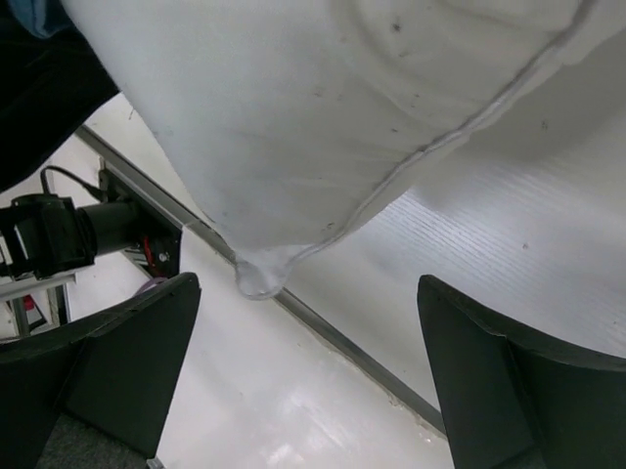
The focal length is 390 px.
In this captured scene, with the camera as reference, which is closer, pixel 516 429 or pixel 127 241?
pixel 516 429

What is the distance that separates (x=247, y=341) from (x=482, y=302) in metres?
0.25

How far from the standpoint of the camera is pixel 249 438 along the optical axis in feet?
1.44

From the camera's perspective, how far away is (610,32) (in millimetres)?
154

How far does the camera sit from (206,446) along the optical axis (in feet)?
1.72

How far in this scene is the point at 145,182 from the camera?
1.523ft

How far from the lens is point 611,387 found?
49mm

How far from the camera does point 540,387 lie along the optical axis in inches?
2.57

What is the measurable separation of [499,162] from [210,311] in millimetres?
336

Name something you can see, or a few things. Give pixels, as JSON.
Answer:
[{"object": "pillow", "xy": [324, 118]}]

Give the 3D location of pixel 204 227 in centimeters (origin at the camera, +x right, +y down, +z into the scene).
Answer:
(-12.4, -0.5, 40.7)

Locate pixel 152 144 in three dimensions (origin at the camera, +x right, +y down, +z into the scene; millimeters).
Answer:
(-191, -99, 430)

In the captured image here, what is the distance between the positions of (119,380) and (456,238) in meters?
0.18

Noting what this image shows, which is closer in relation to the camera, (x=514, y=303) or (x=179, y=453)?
(x=514, y=303)

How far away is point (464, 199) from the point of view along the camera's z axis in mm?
214

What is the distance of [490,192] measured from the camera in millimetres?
204

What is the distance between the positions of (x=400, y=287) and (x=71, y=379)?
0.683 ft

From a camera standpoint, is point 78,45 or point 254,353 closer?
point 78,45
